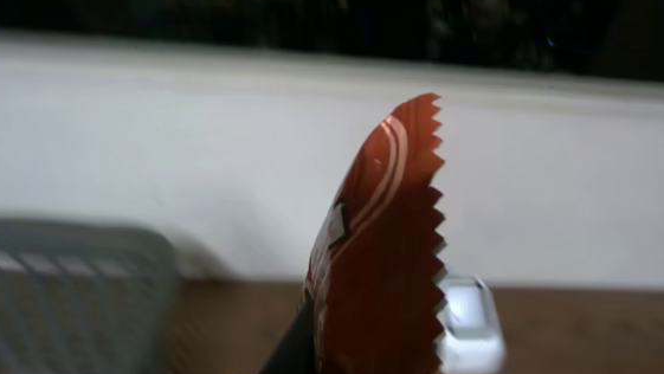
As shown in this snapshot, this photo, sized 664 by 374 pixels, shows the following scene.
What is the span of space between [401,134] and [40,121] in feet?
1.82

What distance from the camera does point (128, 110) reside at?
47.1 centimetres

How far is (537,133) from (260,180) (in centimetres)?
38.4

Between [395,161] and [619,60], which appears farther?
[619,60]

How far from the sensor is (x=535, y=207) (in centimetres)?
60.1

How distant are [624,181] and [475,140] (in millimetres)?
260

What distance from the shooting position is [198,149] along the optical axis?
50.9 cm

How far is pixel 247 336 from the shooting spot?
0.58m

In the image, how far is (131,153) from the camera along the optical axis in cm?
50.8

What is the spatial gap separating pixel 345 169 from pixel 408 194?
1.540 ft

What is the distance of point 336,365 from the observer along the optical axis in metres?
0.06

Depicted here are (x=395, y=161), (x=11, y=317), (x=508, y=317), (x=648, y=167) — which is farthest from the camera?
(x=508, y=317)

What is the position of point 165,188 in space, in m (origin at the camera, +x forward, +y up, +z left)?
(0.546, -0.002, 0.239)

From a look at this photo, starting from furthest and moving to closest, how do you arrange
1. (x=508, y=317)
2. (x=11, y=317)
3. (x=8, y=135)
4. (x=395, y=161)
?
1. (x=508, y=317)
2. (x=8, y=135)
3. (x=11, y=317)
4. (x=395, y=161)

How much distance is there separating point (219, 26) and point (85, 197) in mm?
314

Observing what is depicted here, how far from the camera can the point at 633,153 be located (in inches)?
21.47

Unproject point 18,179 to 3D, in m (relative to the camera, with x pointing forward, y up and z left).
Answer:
(0.523, 0.011, 0.435)

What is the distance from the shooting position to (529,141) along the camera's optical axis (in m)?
0.53

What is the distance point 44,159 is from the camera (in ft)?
1.66

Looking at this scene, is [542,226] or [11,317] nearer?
[11,317]

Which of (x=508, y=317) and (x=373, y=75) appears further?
(x=508, y=317)

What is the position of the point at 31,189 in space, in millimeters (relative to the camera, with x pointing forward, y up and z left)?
(535, -4, 426)

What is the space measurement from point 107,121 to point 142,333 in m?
0.30
